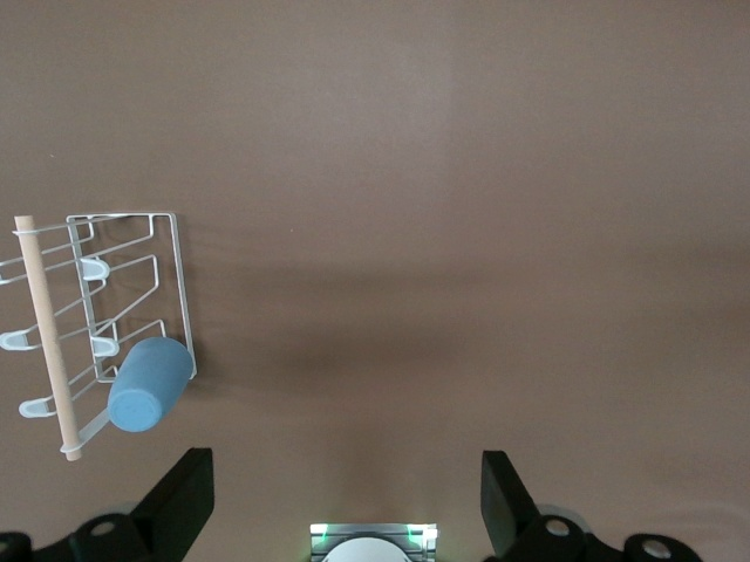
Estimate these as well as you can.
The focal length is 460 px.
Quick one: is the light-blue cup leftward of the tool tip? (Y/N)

Y.

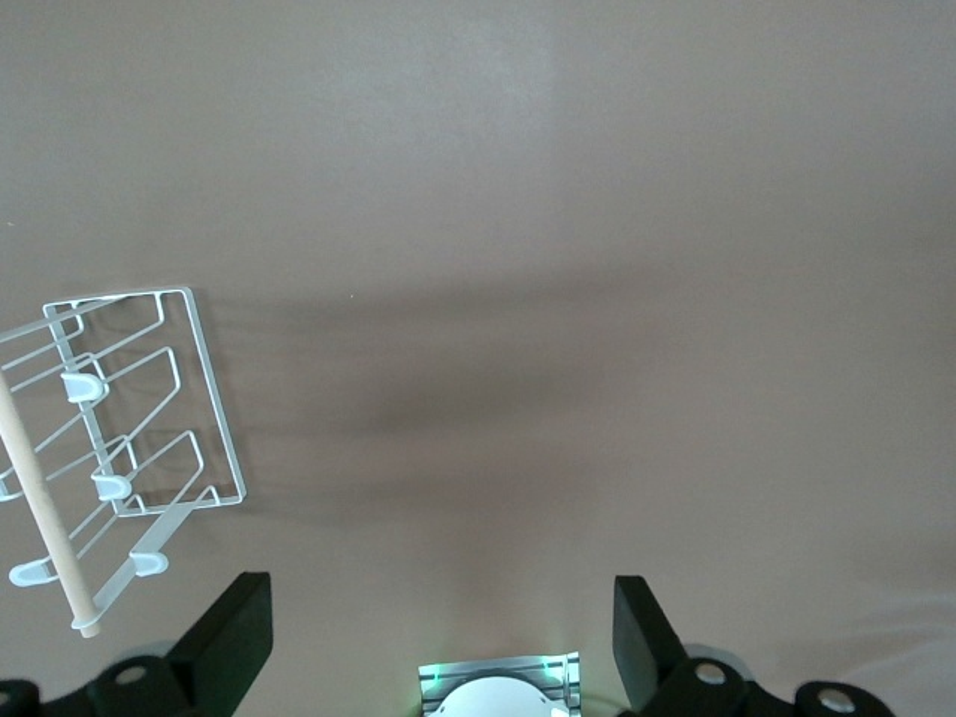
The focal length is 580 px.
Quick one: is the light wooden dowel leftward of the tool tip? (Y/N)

Y.

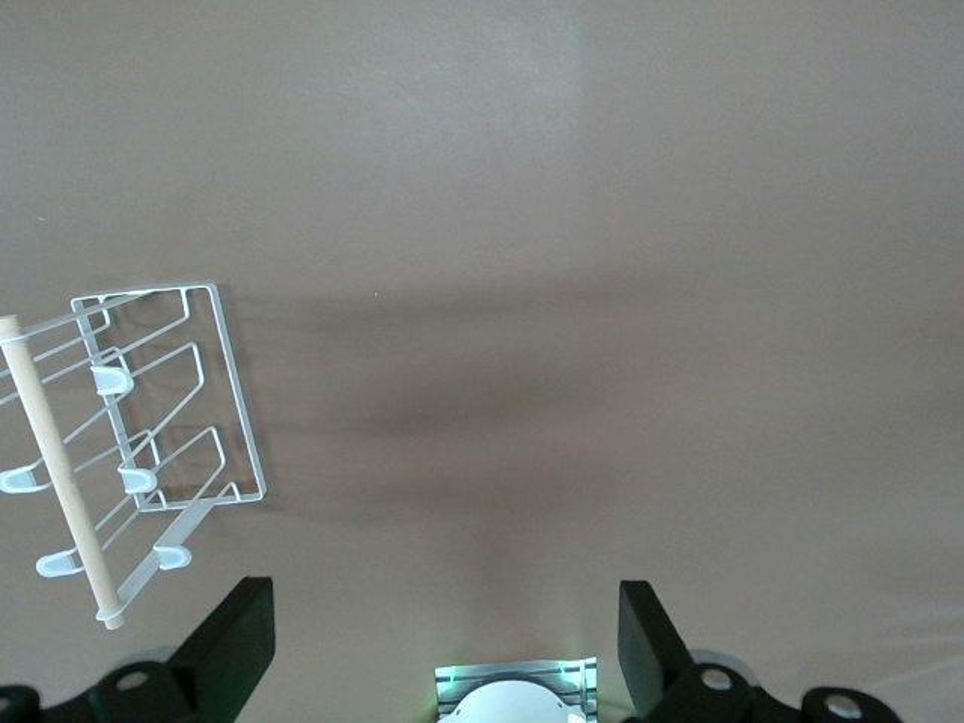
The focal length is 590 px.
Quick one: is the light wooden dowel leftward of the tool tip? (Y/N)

Y.

